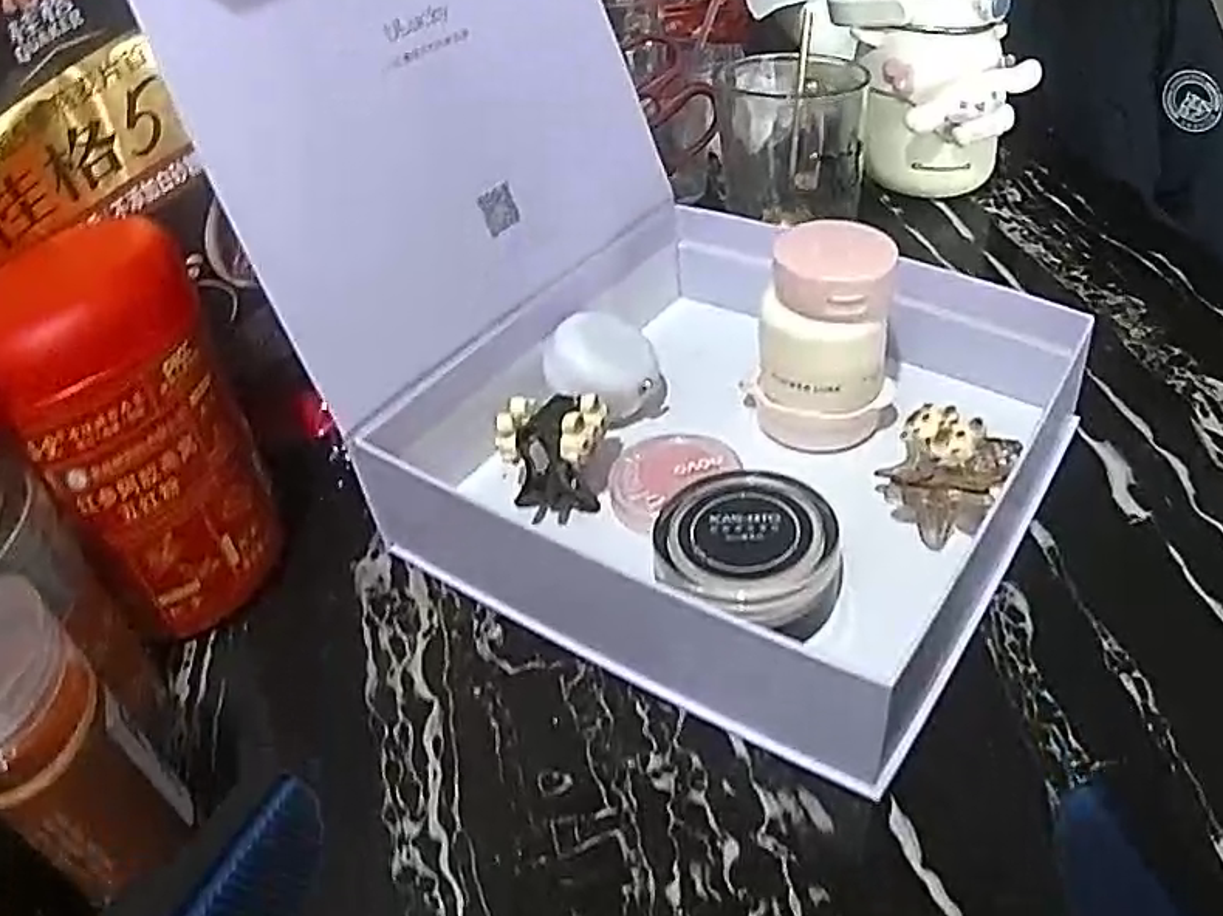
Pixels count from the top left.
Of left or right, which half of the picture contains the part of the cream character pot @ (938, 90)?
(A) left
(B) right
-> B
Ignoring the half of the frame that the part of the red tin @ (118, 437) is missing from, which half remains to look at, right or left?
(A) left
(B) right
-> A
Assuming x increases rightward, does the cream character pot @ (938, 90) have a larger x-coordinate than the image's centre pixel?
(A) no
(B) yes
-> B
